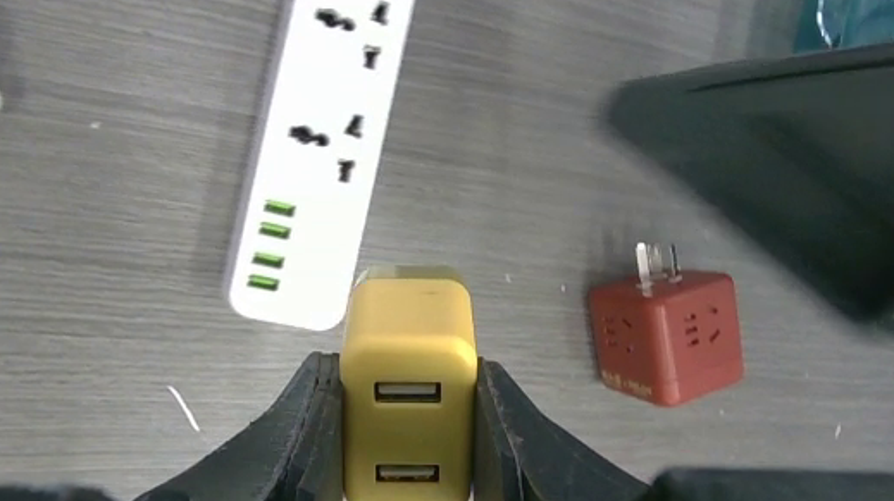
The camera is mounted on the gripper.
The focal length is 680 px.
> To grab the red cube adapter, should the gripper move toward the left or right side of the image?
right
> First claim: the red cube adapter is nearer the camera than the yellow plug. Second claim: the yellow plug is nearer the camera than the red cube adapter. Which is false, the first claim or the second claim?
the first claim
> At a constant speed, which of the yellow plug or the red cube adapter would the camera reach sooner if heading straight for it?
the yellow plug
> Going by the picture, should the red cube adapter be shifted right or left to make it more off-centre?
right
